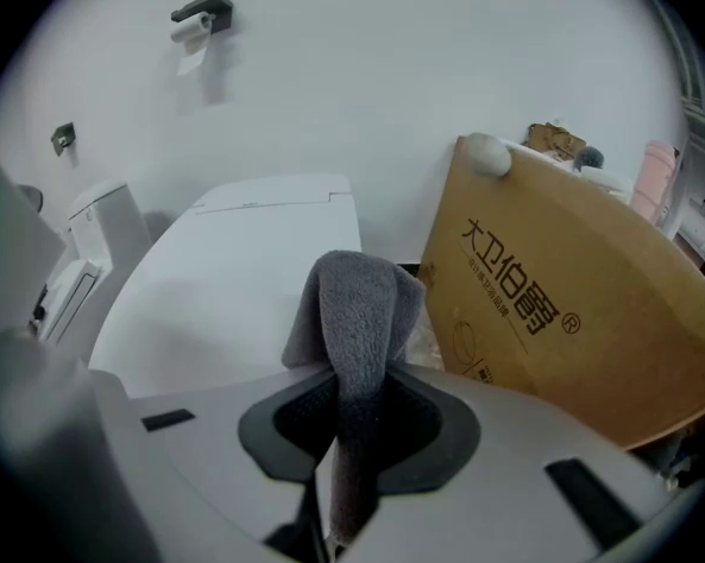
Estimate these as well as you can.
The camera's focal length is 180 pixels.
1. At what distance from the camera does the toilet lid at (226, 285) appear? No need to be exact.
19 cm.
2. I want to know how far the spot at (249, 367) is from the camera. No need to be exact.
13 cm.
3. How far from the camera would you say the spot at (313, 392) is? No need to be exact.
7 cm.
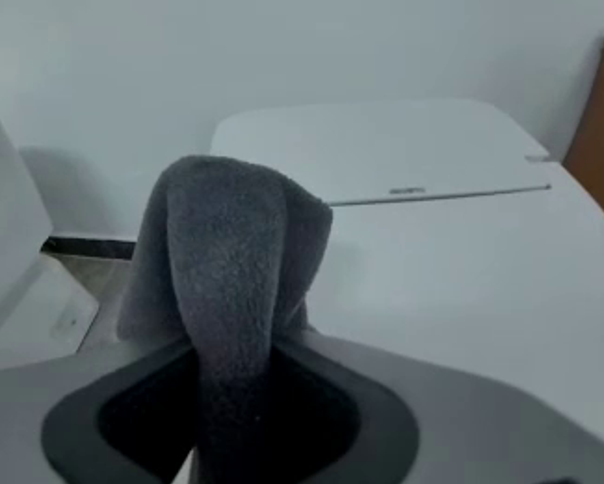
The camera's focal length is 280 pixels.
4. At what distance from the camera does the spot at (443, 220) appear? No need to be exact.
22 cm.
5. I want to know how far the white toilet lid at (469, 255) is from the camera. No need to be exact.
20 cm.
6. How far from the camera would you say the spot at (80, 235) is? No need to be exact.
73 cm.
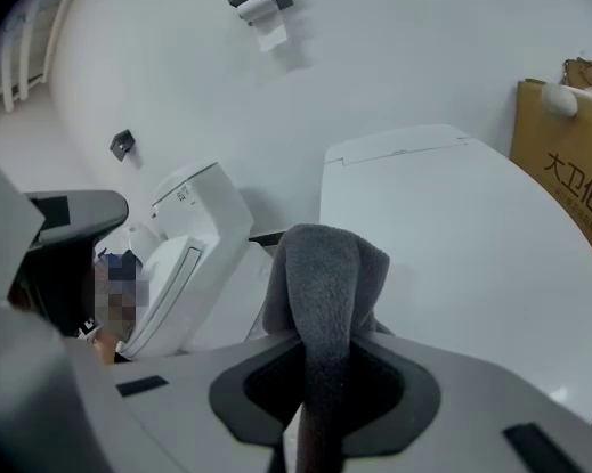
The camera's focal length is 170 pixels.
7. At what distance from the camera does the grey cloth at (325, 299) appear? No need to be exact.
8 cm.
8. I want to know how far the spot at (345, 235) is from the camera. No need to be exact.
10 cm.
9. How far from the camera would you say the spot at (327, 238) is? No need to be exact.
10 cm.
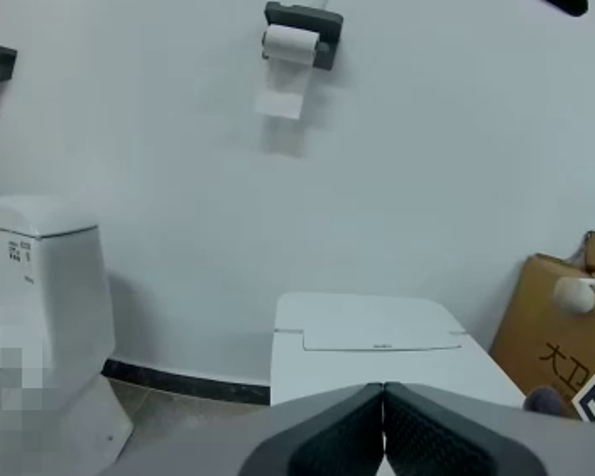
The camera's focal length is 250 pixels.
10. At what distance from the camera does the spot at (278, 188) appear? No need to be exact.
65 cm.
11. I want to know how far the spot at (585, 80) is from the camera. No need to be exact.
44 cm.
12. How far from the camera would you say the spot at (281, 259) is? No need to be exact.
69 cm.
